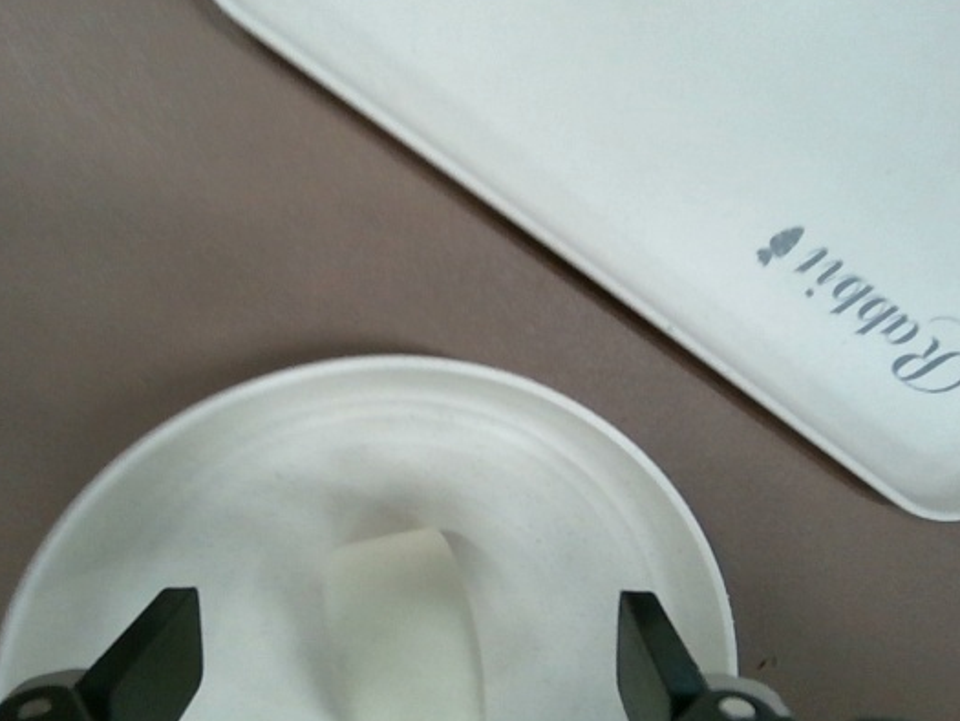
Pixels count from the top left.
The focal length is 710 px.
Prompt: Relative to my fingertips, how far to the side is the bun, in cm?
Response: left: 0.2 cm

